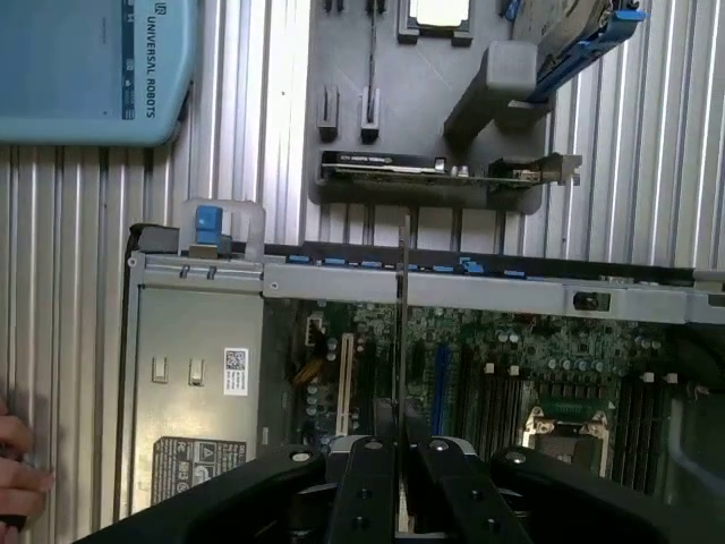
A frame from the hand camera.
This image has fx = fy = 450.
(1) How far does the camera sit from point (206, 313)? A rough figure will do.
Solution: About 24 centimeters from the camera.
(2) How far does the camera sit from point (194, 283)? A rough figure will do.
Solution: About 23 centimeters from the camera.
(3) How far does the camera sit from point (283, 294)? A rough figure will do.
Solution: About 23 centimeters from the camera.
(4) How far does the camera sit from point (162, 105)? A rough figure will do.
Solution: About 36 centimeters from the camera.
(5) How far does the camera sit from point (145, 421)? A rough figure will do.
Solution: About 24 centimeters from the camera.
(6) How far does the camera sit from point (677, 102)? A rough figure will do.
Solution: About 40 centimeters from the camera.
